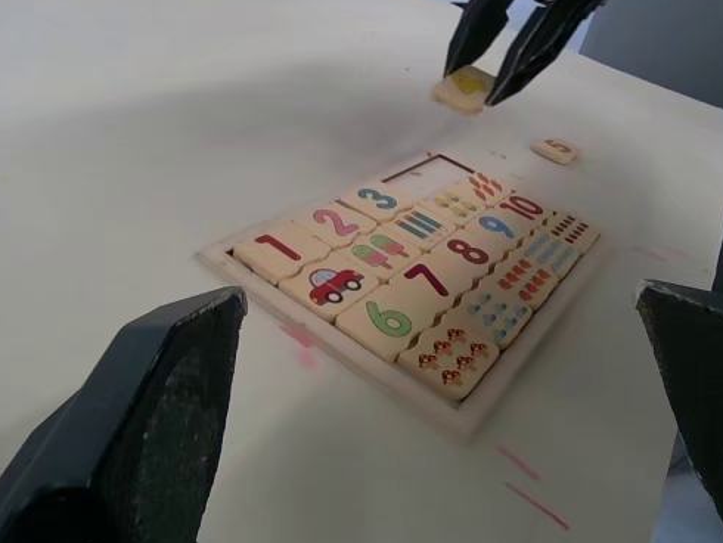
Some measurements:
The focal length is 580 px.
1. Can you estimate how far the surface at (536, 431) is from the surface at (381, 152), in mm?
207 mm
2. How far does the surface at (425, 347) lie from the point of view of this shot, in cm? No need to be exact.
22 cm
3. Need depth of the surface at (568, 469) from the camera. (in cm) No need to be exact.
19 cm
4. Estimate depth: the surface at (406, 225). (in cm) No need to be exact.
29 cm
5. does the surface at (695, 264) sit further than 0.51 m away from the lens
No
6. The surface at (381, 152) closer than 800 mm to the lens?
Yes
